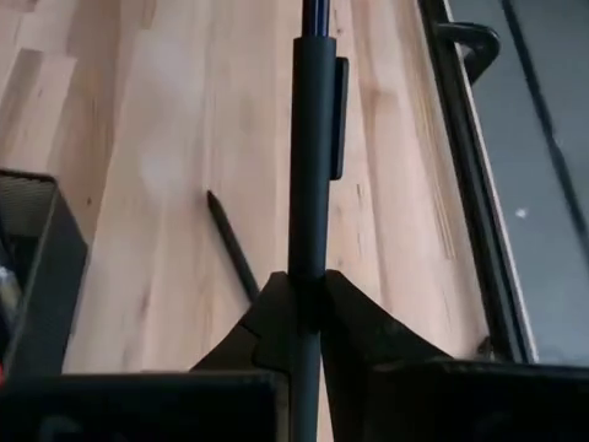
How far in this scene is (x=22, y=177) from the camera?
7.06 inches

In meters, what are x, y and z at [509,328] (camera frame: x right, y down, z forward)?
(0.178, 0.089, 0.341)

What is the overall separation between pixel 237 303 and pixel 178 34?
0.864 feet

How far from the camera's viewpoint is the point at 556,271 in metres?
1.649

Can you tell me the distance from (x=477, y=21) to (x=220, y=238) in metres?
2.423

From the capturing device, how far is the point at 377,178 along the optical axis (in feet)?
1.237

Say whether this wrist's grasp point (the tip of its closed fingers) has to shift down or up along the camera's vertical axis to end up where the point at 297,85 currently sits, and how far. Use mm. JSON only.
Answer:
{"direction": "up", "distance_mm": 50}

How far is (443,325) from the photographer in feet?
1.102

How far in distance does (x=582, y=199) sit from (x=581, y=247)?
0.258 meters

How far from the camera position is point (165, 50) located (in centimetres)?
36.0

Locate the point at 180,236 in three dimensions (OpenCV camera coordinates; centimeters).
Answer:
(-8.7, 1.2, 29.6)

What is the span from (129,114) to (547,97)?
7.696 feet

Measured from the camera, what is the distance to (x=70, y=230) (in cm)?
21.5

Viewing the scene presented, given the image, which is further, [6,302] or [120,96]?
[120,96]

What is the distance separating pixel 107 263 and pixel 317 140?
0.754 feet

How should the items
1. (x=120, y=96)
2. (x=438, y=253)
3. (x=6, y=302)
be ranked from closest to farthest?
(x=6, y=302), (x=120, y=96), (x=438, y=253)

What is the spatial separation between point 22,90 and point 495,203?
0.427 metres

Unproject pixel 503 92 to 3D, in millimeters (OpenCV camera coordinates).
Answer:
(1020, -630, 2015)

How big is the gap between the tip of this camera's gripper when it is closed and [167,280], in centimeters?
19.6

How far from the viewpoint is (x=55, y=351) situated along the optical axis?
21.6 cm

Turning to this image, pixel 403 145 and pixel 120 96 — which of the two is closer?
pixel 120 96

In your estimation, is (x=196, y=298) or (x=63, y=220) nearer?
(x=63, y=220)

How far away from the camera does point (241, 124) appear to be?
35.4 centimetres

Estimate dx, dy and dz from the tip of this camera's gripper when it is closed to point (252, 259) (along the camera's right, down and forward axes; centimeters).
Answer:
(-3.6, 1.1, 19.7)

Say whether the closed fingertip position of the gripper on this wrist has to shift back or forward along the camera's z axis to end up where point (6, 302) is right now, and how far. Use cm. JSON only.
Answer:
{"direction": "forward", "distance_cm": 7.5}

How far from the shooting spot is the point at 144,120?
32.5cm

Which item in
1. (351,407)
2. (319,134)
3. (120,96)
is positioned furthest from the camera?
(120,96)
